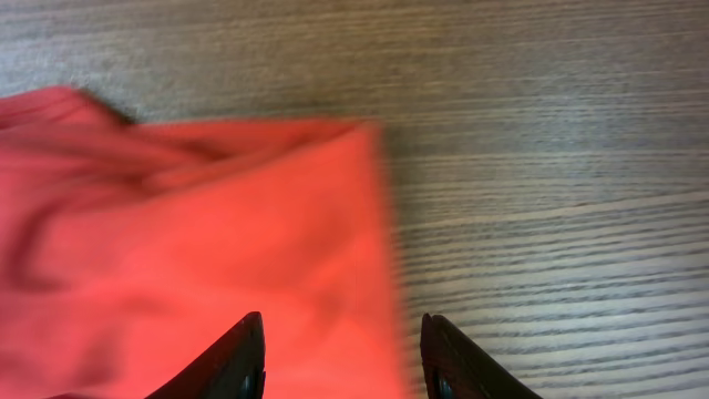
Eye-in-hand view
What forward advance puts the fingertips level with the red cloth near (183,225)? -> 6.5 centimeters.
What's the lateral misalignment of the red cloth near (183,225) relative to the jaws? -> 7.4 centimeters left.
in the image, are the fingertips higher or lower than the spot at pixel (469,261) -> Lower.
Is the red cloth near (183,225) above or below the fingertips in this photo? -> Above.
